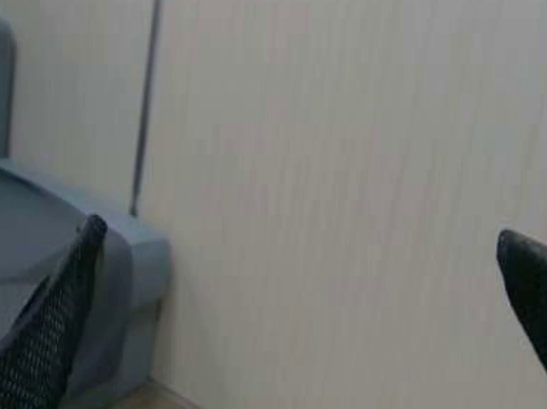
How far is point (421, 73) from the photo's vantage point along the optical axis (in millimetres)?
855

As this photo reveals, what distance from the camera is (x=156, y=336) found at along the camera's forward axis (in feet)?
3.59

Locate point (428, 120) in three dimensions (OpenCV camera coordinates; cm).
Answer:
(28.0, -11.1, 85.0)

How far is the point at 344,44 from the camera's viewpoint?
90.9 cm

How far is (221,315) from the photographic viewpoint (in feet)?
3.36

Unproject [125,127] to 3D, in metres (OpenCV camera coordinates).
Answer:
(-0.349, -0.134, 1.107)

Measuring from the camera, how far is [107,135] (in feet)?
3.70

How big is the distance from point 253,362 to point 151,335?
0.25 metres

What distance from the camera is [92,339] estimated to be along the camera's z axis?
81.9 cm

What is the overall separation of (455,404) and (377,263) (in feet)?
0.79

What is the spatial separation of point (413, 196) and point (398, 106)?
0.13 m

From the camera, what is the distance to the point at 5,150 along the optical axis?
4.036 feet

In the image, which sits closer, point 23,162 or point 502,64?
point 502,64

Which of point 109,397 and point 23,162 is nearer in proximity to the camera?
point 109,397

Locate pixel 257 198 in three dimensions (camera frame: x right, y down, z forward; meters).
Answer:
(-0.034, -0.007, 0.986)

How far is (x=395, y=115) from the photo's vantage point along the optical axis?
34.36 inches

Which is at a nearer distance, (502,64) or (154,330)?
(502,64)

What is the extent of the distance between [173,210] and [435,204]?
56.7cm

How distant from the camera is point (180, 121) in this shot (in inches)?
41.60

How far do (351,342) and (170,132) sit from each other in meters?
0.53

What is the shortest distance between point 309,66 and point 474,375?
1.753 feet
